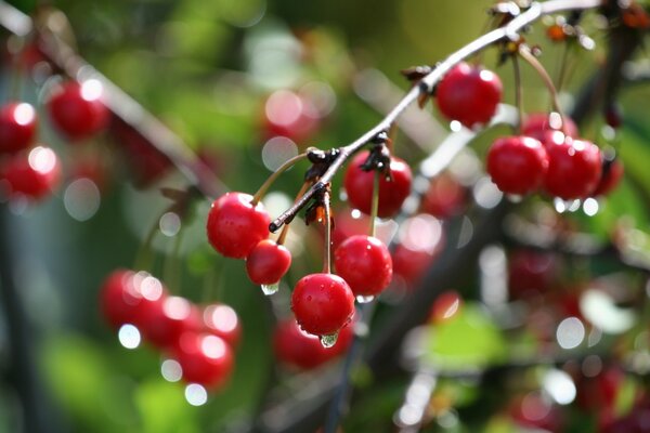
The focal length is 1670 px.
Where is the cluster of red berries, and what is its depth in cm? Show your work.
Pixel: (174, 325)
Edges: (104, 281), (233, 362)
Span in pixels = √((233 - 104)² + (362 - 281)²) = 152 px
True span ≈ 3.4 cm
Depth = focal length · true span / span in pixels = 1670 · 3.4 / 152 = 37.4 cm
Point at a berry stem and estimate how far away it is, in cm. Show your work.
Pixel: (546, 82)
Edges: (522, 43), (568, 135)
Span in pixels = √((568 - 522)² + (135 - 43)²) = 103 px
True span ≈ 1.8 cm
Depth = focal length · true span / span in pixels = 1670 · 1.8 / 103 = 29.2 cm
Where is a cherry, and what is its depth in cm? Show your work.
Pixel: (307, 345)
Edges: (273, 344), (348, 348)
Span in pixels = √((348 - 273)² + (348 - 344)²) = 75 px
True span ≈ 1.7 cm
Depth = focal length · true span / span in pixels = 1670 · 1.7 / 75 = 37.9 cm
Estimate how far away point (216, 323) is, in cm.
38.9
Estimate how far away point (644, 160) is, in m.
0.375
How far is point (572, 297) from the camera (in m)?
0.408
